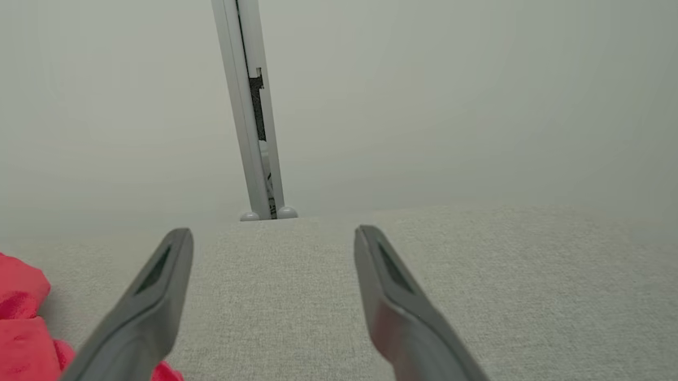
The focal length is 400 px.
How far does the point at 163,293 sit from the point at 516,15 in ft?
2.359

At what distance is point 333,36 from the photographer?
65.6 centimetres

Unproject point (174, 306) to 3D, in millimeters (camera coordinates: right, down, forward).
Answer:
(-35, 25, 80)

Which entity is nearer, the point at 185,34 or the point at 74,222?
the point at 185,34

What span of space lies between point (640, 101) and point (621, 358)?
61.1cm

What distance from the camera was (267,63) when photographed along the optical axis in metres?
0.663

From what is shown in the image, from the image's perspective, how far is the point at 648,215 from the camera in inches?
32.04

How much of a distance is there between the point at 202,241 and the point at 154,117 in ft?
1.186

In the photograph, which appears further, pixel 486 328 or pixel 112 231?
pixel 112 231

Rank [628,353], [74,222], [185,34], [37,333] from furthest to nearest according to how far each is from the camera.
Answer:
[74,222] → [185,34] → [628,353] → [37,333]

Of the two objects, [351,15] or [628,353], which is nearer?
[628,353]

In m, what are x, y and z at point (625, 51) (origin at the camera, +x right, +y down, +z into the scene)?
(0.438, -0.215, 0.696)

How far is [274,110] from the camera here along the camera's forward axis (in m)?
0.697

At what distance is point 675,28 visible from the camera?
0.685m

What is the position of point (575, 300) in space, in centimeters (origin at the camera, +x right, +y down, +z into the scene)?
(16.8, 8.0, 31.7)

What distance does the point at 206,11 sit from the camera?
0.616m

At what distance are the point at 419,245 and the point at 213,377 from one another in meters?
0.225

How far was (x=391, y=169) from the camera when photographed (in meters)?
0.754

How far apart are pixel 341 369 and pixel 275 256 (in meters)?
0.151

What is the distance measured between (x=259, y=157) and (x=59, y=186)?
39.8 cm

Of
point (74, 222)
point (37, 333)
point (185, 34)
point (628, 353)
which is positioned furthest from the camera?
point (74, 222)

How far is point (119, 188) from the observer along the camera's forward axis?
714 mm

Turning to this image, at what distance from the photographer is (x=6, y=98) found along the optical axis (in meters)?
0.626
